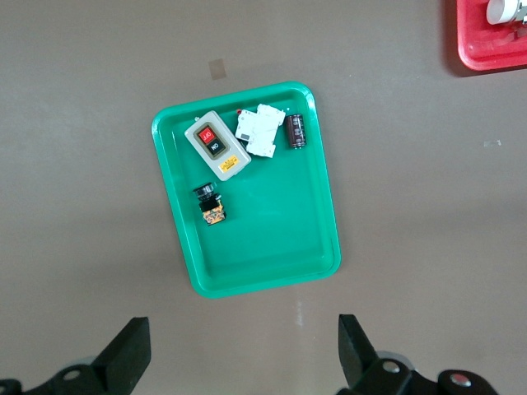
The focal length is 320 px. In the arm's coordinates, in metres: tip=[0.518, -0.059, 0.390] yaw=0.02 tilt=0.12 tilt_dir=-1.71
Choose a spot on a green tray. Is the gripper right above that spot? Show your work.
Green tray: at (277, 238)
Going straight down, the gripper lands at: (264, 190)
Offset right in the image ≈ 0.021 m
Offset up in the image ≈ -0.086 m
Image right, in the arm's axes = (cos(yaw), sin(yaw)) = (cos(0.02), sin(0.02)) = (1.000, 0.020)
Image up, in the arm's axes = (-sin(yaw), cos(yaw)) = (-0.020, 1.000)
Move = offset right × image right + offset up × image up = 0.021 × (1.000, 0.020) + (-0.086) × (-0.020, 1.000) = (0.023, -0.086) m
New position = tip + move = (0.518, -0.059) + (0.023, -0.086) = (0.541, -0.145) m
Distance to move = √(0.023² + (-0.086)²) = 0.089 m
Lined up (within 0.02 m)? 0.089 ≥ 0.02, so no
